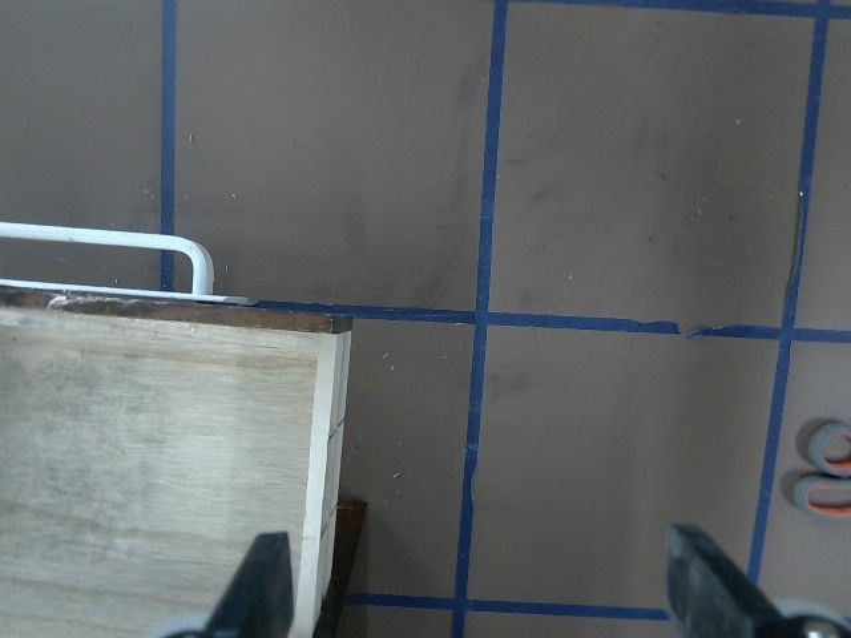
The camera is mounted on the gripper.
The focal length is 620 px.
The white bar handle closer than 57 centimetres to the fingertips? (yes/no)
Yes
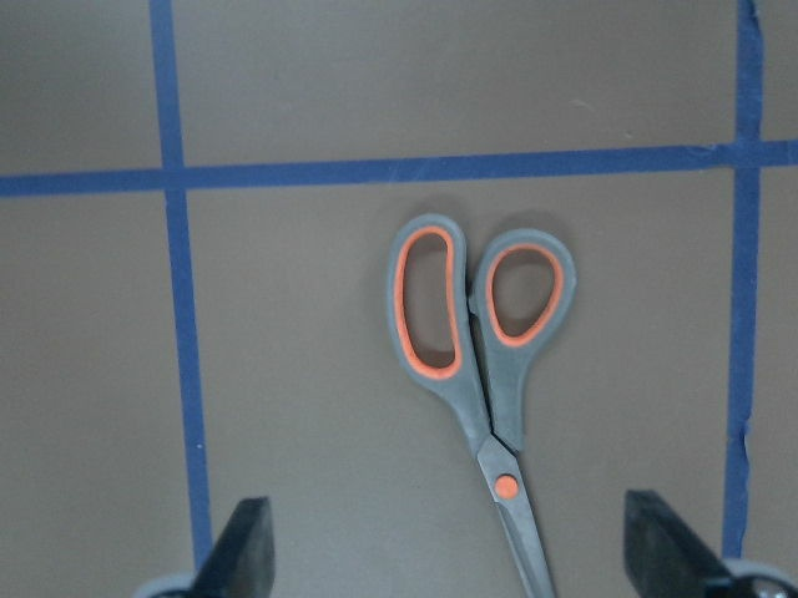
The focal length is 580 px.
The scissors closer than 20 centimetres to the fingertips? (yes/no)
Yes
